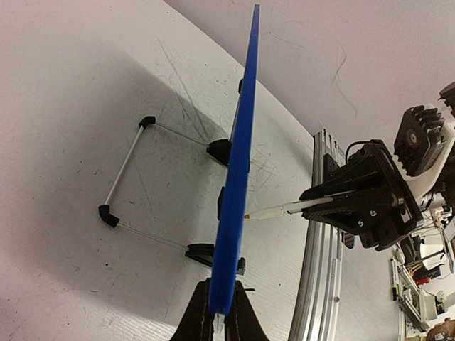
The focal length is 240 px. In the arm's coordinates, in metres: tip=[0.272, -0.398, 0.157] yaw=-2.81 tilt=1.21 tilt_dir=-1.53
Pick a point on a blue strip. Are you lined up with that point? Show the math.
Blue strip: at (226, 253)
Spot straight below the gripper: (125, 302)
Offset right in the image ≈ -0.027 m (as if seen from straight overhead; perspective puts the point's pixel right of the landing spot)
Offset up in the image ≈ 0.001 m
Image right, in the arm's axes = (cos(yaw), sin(yaw)) = (cos(-2.81), sin(-2.81)) = (-0.946, -0.326)
Image up, in the arm's axes = (-sin(yaw), cos(yaw)) = (0.326, -0.946)
Move = offset right * image right + offset up * image up = -0.027 * (-0.946, -0.326) + 0.001 * (0.326, -0.946) = (0.026, 0.008) m
Target = tip + move = (0.272, -0.398) + (0.026, 0.008) = (0.298, -0.390) m
Distance to move = sqrt(0.026^2 + 0.008^2) = 0.027 m
Lined up (within 0.02 m)? 0.027 >= 0.02, so no
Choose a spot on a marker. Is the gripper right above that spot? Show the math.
Marker: at (294, 207)
Spot straight below the gripper: (125, 302)
Offset right in the image ≈ 0.086 m
Offset up in the image ≈ 0.073 m
Image right, in the arm's axes = (cos(yaw), sin(yaw)) = (cos(-2.81), sin(-2.81)) = (-0.946, -0.326)
Image up, in the arm's axes = (-sin(yaw), cos(yaw)) = (0.326, -0.946)
Move = offset right * image right + offset up * image up = 0.086 * (-0.946, -0.326) + 0.073 * (0.326, -0.946) = (-0.058, -0.097) m
Target = tip + move = (0.272, -0.398) + (-0.058, -0.097) = (0.214, -0.495) m
Distance to move = sqrt((-0.058)^2 + (-0.097)^2) = 0.113 m
Lined up (within 0.02 m)? 0.113 >= 0.02, so no
